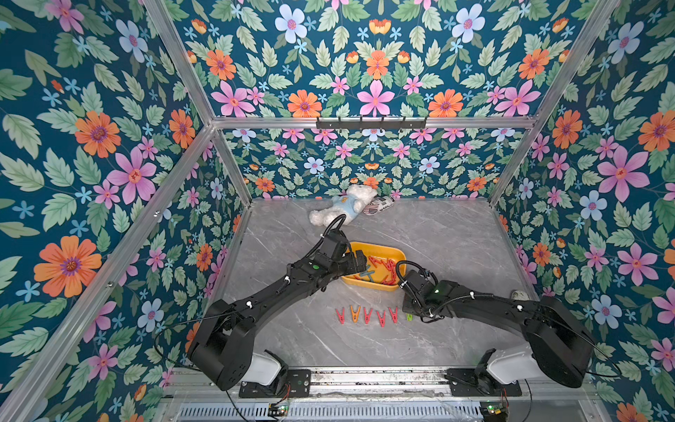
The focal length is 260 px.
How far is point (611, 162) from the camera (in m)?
0.692
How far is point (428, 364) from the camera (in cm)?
78.9
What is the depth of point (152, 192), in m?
0.708
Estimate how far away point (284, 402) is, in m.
0.727
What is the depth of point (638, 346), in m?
0.633
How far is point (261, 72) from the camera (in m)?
0.826
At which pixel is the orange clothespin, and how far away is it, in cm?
(355, 314), 87.4 cm
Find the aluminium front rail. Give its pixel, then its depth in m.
(326, 384), 0.764 m
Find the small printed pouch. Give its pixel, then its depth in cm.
(377, 205), 116.2 cm
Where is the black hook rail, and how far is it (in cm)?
(361, 125), 93.9 cm
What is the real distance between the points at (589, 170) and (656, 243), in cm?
25.9
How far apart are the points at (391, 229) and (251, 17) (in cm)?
84.6
